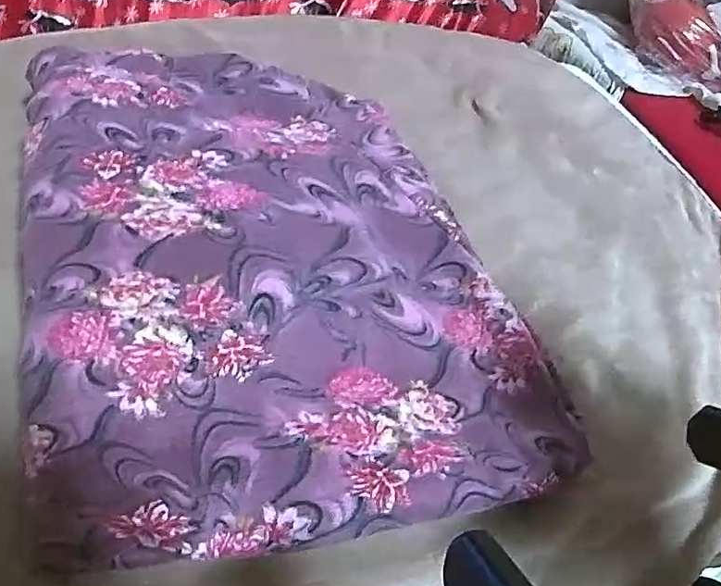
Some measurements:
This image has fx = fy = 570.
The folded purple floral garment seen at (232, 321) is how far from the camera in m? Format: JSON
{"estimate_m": 0.226}

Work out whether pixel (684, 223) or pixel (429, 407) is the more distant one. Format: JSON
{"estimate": "pixel (684, 223)"}

